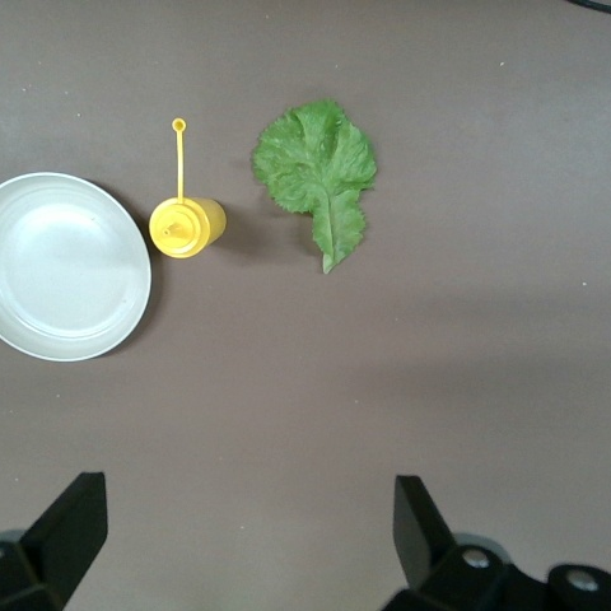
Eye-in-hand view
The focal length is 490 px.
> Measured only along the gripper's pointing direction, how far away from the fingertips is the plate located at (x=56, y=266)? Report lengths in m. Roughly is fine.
roughly 0.38 m
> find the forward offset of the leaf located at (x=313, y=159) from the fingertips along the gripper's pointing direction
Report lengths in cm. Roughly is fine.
roughly 35 cm
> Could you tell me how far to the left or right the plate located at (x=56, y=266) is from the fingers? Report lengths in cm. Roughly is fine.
23 cm to the left
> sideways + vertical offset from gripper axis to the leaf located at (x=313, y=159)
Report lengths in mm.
41 mm to the right and 169 mm up
